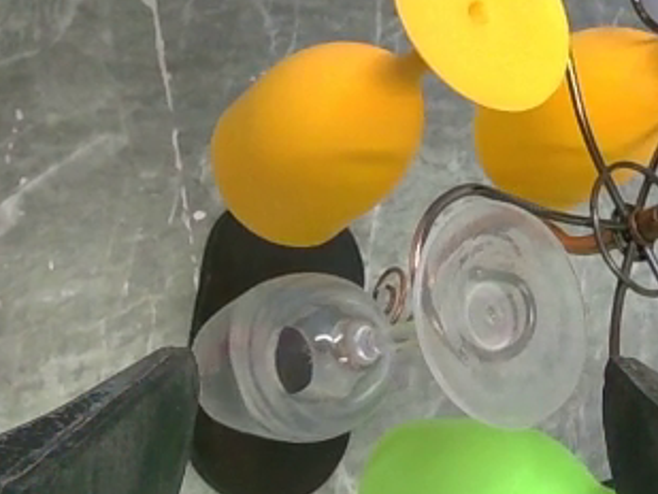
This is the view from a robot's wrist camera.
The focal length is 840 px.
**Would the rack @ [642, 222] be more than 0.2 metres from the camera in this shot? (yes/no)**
yes

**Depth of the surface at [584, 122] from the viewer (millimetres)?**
336 millimetres

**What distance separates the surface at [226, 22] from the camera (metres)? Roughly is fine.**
0.64 metres

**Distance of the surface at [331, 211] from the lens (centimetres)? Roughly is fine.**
38 centimetres

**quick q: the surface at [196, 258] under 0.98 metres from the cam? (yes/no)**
yes

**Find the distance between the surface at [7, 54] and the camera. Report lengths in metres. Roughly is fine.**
0.55 metres

